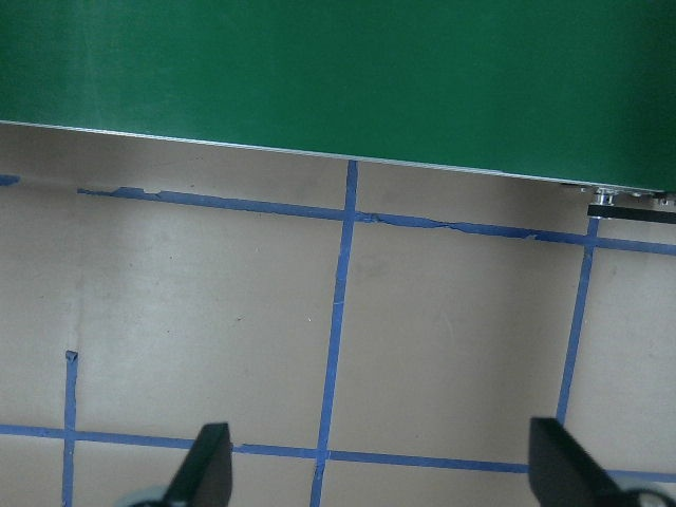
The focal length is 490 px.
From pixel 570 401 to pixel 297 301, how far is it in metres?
0.297

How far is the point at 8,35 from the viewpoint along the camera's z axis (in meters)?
0.361

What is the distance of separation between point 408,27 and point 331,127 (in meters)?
0.096

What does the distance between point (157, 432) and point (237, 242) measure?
0.205m

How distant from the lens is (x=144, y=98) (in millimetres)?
371

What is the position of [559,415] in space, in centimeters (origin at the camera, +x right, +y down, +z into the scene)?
(22.2, 16.7, 49.9)

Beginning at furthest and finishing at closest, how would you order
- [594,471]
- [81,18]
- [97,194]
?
[97,194]
[81,18]
[594,471]

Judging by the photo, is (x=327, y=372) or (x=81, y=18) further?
(x=327, y=372)

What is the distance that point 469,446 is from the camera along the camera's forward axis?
1.633ft

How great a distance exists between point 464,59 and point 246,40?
0.168 metres

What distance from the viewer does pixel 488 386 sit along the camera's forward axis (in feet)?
1.611

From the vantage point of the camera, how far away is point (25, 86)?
1.201 feet

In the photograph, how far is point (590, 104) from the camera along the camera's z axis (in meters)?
0.391

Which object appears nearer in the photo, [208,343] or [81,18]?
[81,18]

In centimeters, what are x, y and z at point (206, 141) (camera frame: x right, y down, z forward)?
(-10.5, -8.6, 37.7)

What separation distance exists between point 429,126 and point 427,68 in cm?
4.4

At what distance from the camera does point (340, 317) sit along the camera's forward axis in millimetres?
475

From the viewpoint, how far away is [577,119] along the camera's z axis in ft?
1.285

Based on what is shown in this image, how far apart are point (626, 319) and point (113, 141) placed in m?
0.524

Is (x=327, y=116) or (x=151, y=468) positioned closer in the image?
(x=327, y=116)

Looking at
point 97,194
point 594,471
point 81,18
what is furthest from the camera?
point 97,194

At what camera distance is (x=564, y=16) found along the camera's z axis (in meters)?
0.381

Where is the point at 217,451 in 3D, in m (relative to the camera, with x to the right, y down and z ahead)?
(-0.033, 0.053, 0.129)
